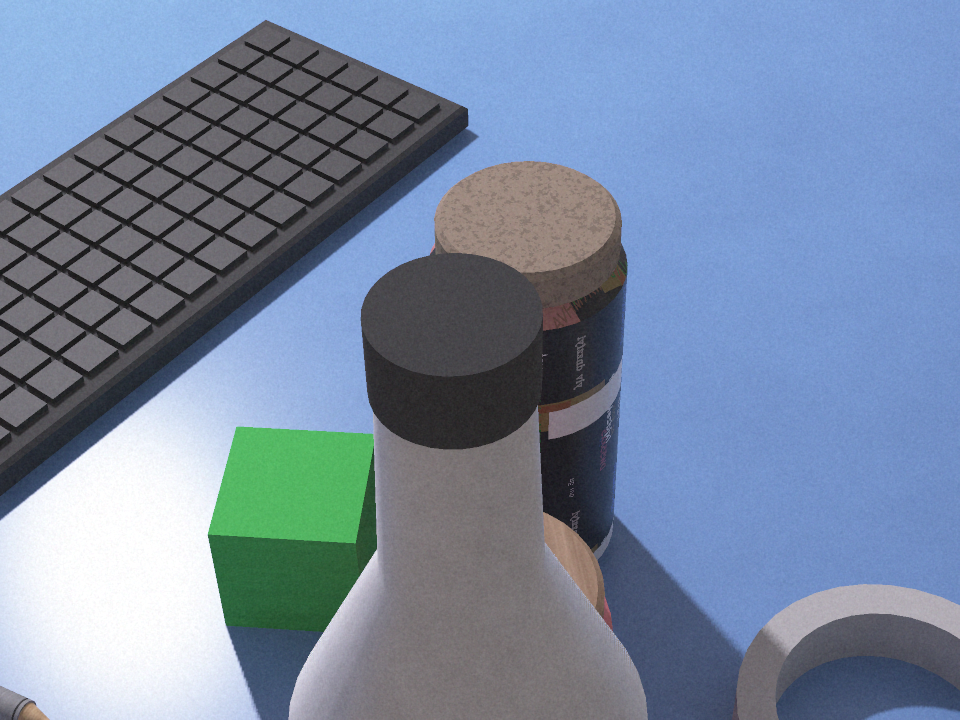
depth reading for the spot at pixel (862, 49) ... 86 cm
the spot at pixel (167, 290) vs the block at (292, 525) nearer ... the block at (292, 525)
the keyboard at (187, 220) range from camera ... 75 cm
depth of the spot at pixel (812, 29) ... 88 cm
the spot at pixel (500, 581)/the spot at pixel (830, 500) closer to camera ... the spot at pixel (500, 581)
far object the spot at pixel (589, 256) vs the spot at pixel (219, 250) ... the spot at pixel (219, 250)
